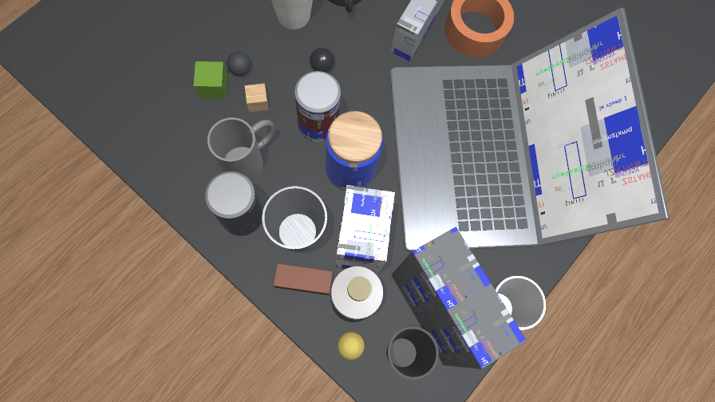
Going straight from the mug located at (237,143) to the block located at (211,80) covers 10.9 centimetres.
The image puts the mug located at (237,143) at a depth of 86.2 centimetres.
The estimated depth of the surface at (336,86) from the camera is 78.7 centimetres.
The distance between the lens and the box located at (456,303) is 63.3 centimetres.
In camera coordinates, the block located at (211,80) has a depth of 86.2 centimetres.
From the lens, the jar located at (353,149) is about 74.3 centimetres away.
